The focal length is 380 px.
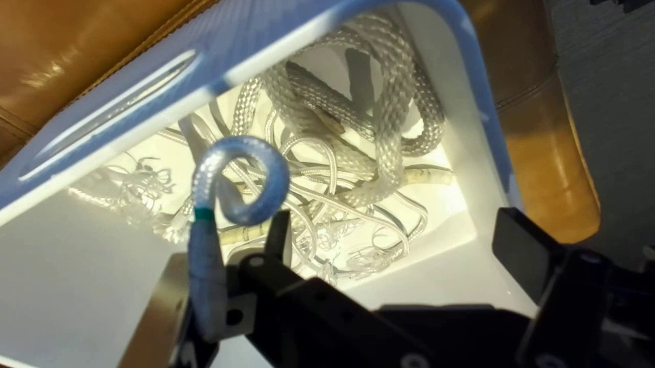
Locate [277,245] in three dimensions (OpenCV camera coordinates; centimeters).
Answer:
(-1.7, 2.1, 12.7)

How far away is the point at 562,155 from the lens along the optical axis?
0.372 m

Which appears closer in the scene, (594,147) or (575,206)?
(575,206)

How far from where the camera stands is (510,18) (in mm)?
288

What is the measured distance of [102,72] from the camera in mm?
277

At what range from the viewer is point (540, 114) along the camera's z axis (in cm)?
34.4

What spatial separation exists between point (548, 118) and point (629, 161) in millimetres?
1430

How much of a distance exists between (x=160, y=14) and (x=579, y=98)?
4.427ft

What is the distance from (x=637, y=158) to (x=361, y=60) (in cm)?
163.7

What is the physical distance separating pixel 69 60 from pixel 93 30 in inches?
1.19

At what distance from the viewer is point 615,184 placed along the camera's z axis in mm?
1509

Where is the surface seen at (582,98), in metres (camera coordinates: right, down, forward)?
(0.828, -0.278, 1.218)

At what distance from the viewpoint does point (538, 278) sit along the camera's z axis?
0.130m

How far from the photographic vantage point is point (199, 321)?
0.095 m

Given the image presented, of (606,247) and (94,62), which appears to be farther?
(606,247)

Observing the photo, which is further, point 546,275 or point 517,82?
point 517,82

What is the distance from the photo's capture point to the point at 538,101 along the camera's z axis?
336mm
